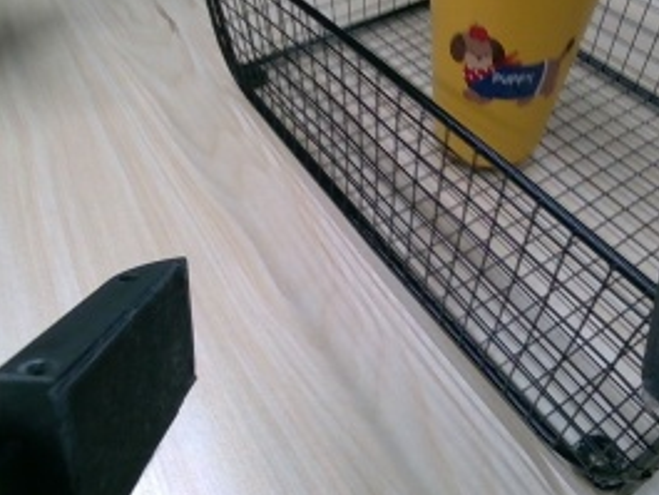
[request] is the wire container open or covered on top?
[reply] it's open on top.
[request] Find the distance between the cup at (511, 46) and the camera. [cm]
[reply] ~22.1 centimeters.
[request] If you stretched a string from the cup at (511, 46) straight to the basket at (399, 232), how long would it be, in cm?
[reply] ~9.9 centimeters.
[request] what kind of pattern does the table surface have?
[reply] light wood grain
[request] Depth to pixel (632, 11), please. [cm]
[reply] ~37.6 centimeters.
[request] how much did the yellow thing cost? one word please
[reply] unknown
